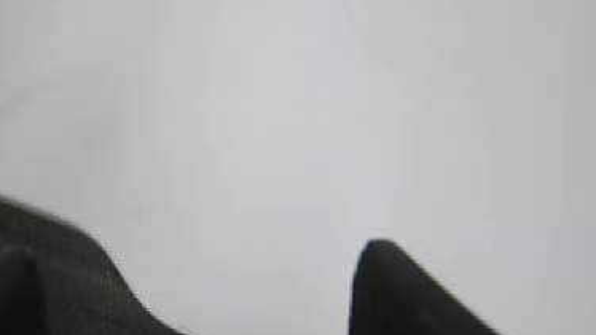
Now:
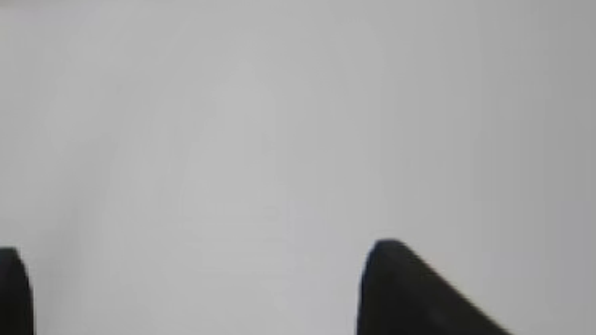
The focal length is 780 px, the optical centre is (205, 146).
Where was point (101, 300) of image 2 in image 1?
[166, 163]
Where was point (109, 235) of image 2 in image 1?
[176, 92]
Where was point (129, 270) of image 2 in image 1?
[197, 132]
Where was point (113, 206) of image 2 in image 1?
[182, 60]
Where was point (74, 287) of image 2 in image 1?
[138, 148]
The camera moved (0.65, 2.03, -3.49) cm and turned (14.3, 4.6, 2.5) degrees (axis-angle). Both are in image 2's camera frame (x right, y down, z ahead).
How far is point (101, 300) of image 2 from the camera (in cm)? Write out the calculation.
Match in image 1: (166, 163)
Lens distortion: small
Without the rotation = (166, 163) rotated by (-14.3, -4.6, -2.5) degrees = (105, 367)
Disparity in y = 367 − 300 = 67 px
Pixels from centre = 367 − 146 = 221 px
Depth = (focal length × move down − pixels from centre × move ahead) / disparity = (780 × 2.03 − 221 × (-3.49)) / 67 = (1583.4 − (-771.29)) / 67 = 2354.69 / 67 = 35.1 cm
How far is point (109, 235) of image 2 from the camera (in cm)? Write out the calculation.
Match in image 1: (176, 92)
Lens distortion: small
Without the rotation = (176, 92) rotated by (-14.3, -4.6, -2.5) degrees = (114, 291)
Disparity in y = 291 − 235 = 56 px
Pixels from centre = 291 − 146 = 145 px
Depth = (focal length × move down − pixels from centre × move ahead) / disparity = (780 × 2.03 − 145 × (-3.49)) / 56 = (1583.4 − (-506.05)) / 56 = 2089.45 / 56 = 37.3 cm
